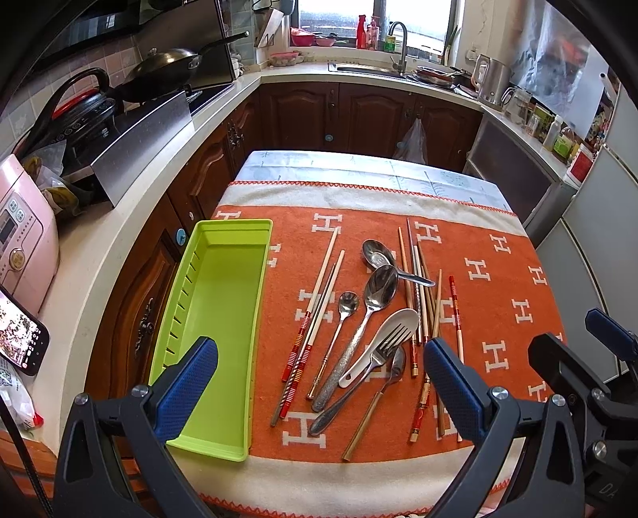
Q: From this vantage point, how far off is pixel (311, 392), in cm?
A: 24.4
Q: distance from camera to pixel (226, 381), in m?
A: 0.247
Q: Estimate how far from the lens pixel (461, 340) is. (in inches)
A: 10.9
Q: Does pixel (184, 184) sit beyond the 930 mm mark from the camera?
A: No.
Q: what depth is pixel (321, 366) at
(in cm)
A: 26.2
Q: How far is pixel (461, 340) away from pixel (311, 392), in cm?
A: 20.6
